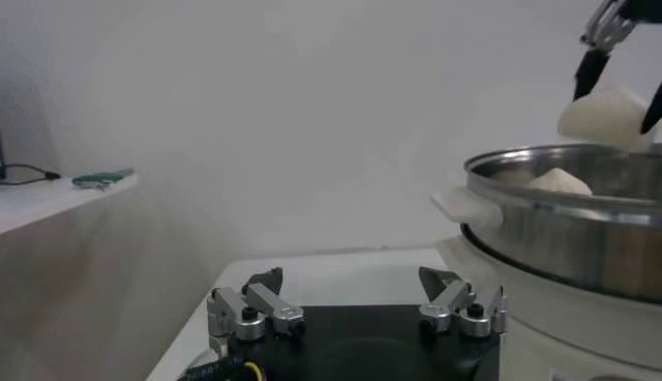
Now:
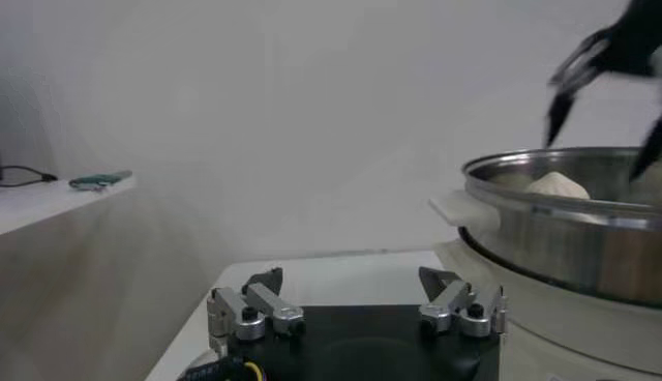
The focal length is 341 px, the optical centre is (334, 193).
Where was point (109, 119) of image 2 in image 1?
[110, 117]
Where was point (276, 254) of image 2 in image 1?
[279, 250]
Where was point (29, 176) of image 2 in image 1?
[32, 174]
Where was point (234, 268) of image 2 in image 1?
[235, 266]
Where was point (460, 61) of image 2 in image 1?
[462, 58]
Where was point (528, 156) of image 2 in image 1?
[530, 153]
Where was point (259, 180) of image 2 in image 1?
[260, 178]
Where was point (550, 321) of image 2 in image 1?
[553, 317]
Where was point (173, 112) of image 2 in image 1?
[174, 110]
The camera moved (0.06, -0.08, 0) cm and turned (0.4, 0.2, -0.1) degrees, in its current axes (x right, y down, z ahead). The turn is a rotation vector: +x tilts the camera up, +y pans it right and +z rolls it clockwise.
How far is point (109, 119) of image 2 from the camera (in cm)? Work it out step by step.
Same point in image 1: (110, 117)
Lens distortion: small
Without the rotation = (110, 117) rotated by (-0.4, -0.2, 0.1) degrees = (109, 119)
Parallax in x = 109 − 109 = 0 px, too small to triangulate
Depth by eye ≈ 66.0 cm
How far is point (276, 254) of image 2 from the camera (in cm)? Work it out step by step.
Same point in image 1: (279, 250)
Lens distortion: small
Without the rotation = (279, 250) rotated by (-0.4, -0.2, 0.1) degrees = (278, 252)
Parallax in x = 278 − 276 = 2 px, too small to triangulate
Depth by eye ≈ 71.6 cm
